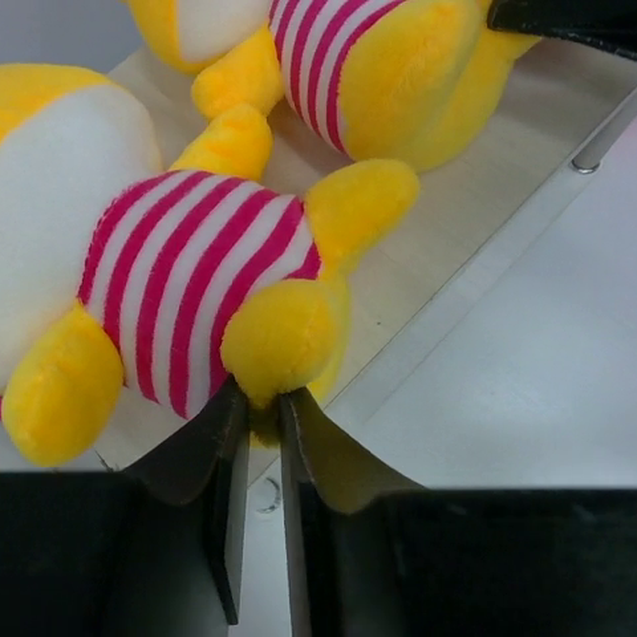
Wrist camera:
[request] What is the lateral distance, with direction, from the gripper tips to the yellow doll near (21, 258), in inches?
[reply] 2.7 in to the left
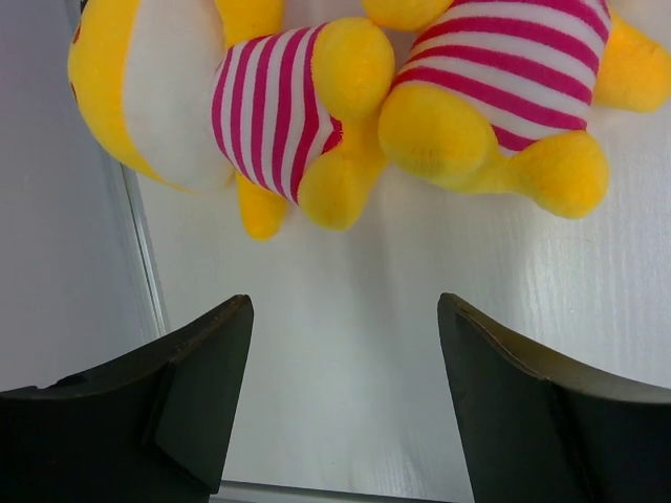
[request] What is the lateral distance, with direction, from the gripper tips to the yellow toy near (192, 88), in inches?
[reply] 2.9 in to the left
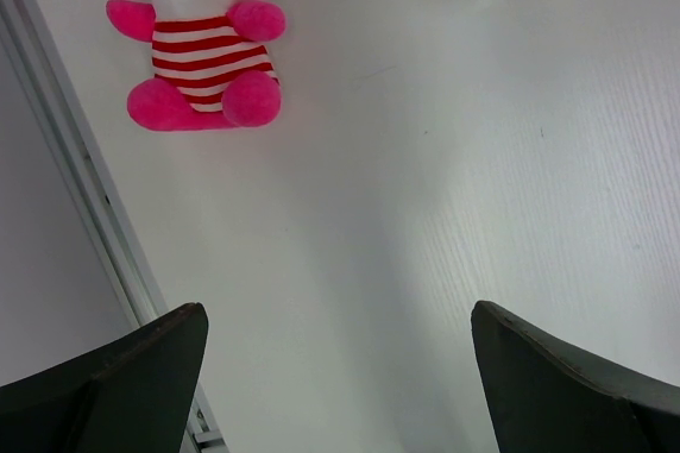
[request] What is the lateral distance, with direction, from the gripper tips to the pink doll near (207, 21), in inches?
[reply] 3.3 in to the left
